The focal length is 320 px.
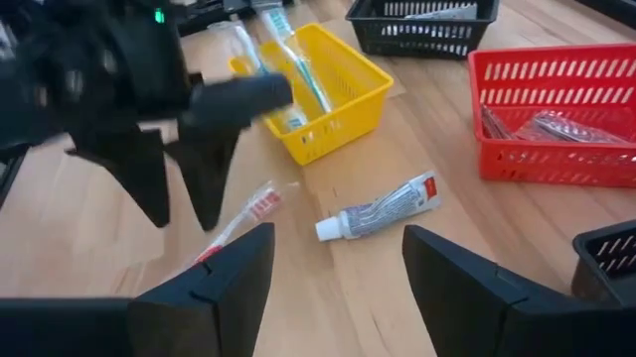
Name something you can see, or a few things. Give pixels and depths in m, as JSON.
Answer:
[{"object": "red basket", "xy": [556, 115], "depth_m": 0.284}, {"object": "yellow basket", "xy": [348, 117], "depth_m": 0.283}]

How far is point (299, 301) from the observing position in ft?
0.768

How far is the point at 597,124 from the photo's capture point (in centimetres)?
27.6

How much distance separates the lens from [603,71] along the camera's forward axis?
265 millimetres

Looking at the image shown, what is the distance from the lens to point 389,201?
24.5cm

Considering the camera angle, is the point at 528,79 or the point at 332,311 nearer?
the point at 332,311

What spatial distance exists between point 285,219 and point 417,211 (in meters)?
0.110

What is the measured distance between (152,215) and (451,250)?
22.5 centimetres

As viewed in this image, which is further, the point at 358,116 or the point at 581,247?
the point at 358,116

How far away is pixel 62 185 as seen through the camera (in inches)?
14.33

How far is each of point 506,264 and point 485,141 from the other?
87mm

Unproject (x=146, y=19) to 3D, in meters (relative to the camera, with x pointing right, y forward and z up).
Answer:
(-0.090, 0.171, 0.086)

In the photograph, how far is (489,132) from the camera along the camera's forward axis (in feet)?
0.917

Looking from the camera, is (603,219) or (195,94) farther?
(603,219)

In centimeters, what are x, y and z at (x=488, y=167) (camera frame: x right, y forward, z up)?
(13.4, 24.9, 1.0)

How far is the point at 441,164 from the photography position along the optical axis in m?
0.285

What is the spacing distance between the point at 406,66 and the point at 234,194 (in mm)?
247

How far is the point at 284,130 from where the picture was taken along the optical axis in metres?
0.317
